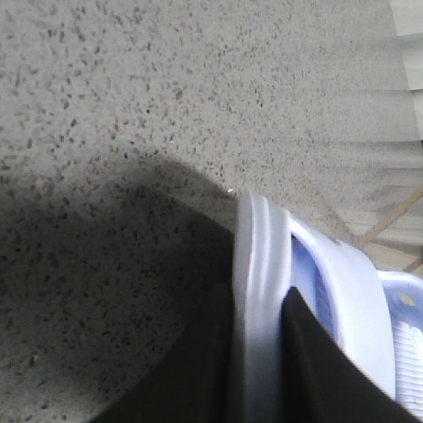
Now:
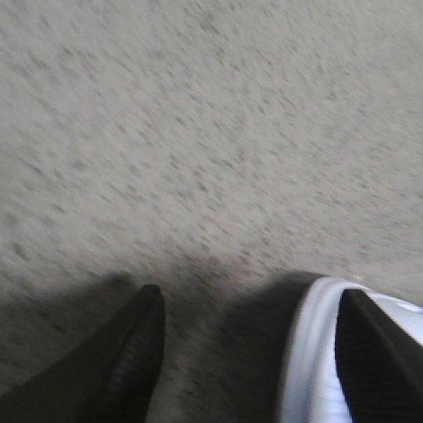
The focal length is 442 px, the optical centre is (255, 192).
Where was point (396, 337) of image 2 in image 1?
on the gripper
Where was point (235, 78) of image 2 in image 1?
out of view
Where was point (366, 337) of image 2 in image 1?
on the gripper
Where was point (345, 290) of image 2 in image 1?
on the gripper
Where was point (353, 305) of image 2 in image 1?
on the gripper
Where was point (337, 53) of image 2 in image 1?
out of view
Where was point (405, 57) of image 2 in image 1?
out of view
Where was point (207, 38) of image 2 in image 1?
out of view
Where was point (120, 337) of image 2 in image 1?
on the gripper
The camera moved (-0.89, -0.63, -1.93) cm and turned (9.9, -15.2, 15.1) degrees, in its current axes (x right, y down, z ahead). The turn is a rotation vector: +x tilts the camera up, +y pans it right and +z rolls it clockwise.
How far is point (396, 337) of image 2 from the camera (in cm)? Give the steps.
Same point in image 1: it moves with the camera, so can't triangulate
Estimated depth ≈ 8.8 cm
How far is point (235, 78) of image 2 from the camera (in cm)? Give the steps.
Same point in image 1: out of view, so can't triangulate
Estimated depth ≈ 19.1 cm
